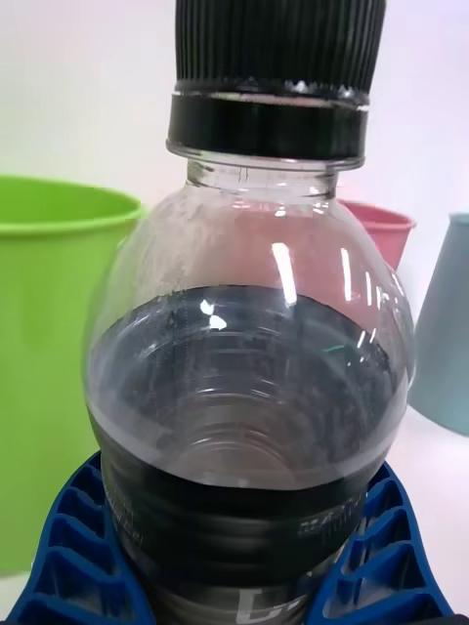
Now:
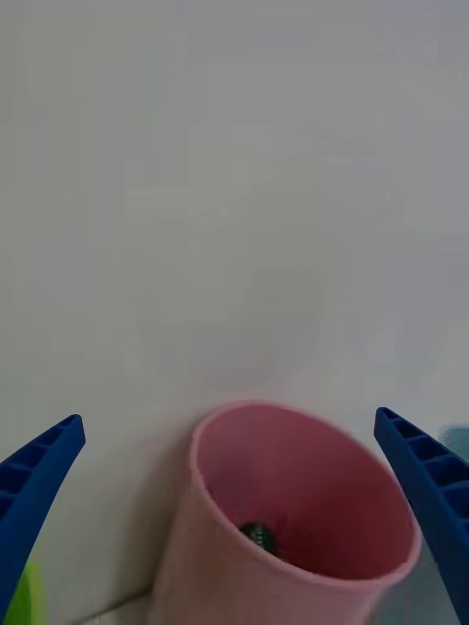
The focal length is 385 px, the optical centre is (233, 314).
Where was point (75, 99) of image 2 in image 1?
out of view
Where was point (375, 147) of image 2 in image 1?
out of view
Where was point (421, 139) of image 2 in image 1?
out of view
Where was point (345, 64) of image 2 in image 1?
out of view
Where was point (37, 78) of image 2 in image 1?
out of view
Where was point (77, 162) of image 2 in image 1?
out of view
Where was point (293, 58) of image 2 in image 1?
out of view
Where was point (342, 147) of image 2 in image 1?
out of view
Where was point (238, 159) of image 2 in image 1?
out of view
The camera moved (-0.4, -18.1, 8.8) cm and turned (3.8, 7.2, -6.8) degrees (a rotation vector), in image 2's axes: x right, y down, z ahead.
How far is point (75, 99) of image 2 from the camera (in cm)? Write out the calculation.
In image 1: out of view, so can't triangulate
Depth by eye ≈ 17.7 cm
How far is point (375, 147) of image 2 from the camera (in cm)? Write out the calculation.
In image 1: out of view, so can't triangulate
Depth by eye ≈ 28.8 cm
